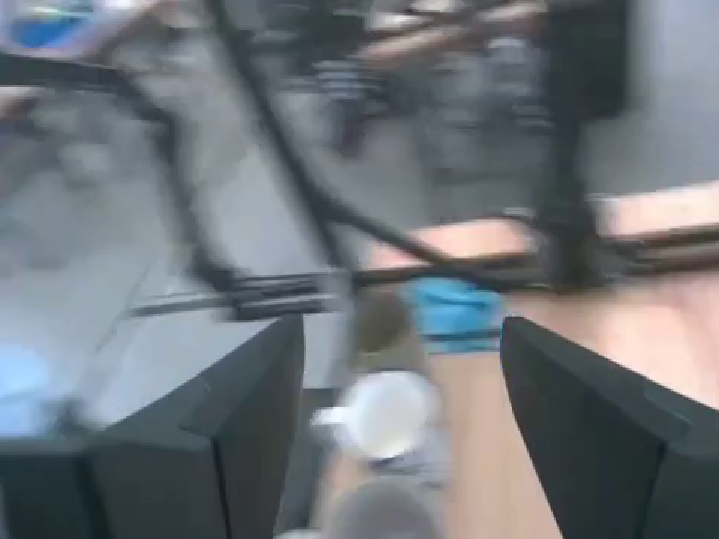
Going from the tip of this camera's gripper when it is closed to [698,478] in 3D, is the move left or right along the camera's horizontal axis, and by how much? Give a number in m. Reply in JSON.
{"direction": "right", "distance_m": 0.025}

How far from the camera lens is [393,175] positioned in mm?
2046

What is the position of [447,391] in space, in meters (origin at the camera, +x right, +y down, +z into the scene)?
(0.098, 0.137, 0.547)

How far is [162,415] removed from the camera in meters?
0.069

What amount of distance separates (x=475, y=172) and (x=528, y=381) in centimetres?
186.8

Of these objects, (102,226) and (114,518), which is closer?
(114,518)

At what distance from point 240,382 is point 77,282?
3.099m

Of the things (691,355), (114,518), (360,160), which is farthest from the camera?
(360,160)

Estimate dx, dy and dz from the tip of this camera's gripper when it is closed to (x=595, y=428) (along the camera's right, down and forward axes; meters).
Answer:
(0.023, 0.004, -0.041)

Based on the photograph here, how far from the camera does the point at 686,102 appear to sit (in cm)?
192.8

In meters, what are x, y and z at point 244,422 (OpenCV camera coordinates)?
(-0.018, 0.023, 0.074)

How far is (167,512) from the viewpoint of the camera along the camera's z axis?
53 mm

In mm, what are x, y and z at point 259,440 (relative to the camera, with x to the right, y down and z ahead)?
(-17, 28, 81)

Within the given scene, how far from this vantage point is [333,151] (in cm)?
230.7

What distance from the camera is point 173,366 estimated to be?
80.99 inches

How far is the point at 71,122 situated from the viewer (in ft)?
9.931

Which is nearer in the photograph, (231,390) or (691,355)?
(231,390)

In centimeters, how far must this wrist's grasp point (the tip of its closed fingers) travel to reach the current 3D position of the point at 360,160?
215.1

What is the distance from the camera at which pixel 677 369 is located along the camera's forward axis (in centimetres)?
50.9

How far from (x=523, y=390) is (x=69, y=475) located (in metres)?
0.077

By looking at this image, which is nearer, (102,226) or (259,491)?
(259,491)

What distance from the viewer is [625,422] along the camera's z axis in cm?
6.2

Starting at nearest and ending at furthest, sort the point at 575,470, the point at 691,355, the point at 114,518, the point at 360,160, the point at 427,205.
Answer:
the point at 114,518, the point at 575,470, the point at 691,355, the point at 427,205, the point at 360,160

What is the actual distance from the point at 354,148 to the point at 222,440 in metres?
2.273

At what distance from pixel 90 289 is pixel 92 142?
107.1 centimetres

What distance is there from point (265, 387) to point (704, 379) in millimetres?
557

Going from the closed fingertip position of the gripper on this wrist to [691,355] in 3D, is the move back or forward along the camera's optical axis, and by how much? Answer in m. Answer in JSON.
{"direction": "forward", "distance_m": 0.406}
